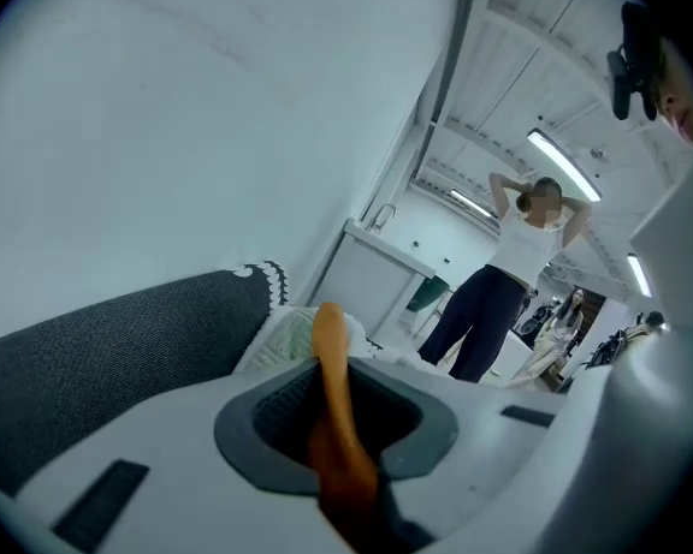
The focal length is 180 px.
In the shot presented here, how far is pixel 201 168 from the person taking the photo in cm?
15.7

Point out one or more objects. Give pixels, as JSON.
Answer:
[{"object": "orange cushion", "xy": [330, 364]}]

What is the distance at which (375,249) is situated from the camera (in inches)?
35.49

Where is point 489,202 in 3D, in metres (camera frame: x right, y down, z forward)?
(3.422, -1.733, 3.551)

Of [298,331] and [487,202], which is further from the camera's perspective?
[487,202]

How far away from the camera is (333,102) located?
0.293 metres

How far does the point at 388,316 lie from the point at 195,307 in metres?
0.919

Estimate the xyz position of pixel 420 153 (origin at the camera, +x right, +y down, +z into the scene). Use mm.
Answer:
(1633, -2642, 3307)

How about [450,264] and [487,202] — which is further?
[450,264]

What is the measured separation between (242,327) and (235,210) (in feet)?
0.650

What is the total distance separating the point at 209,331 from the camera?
0.723 feet

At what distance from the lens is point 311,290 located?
0.956 metres

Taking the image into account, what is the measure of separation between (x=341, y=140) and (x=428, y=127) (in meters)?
3.123

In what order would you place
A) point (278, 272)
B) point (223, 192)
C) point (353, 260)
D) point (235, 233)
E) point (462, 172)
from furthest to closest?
point (462, 172) → point (353, 260) → point (278, 272) → point (235, 233) → point (223, 192)

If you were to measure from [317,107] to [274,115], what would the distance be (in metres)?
0.115

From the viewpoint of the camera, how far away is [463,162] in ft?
9.703

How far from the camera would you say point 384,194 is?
8.152ft

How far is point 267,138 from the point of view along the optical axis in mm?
220
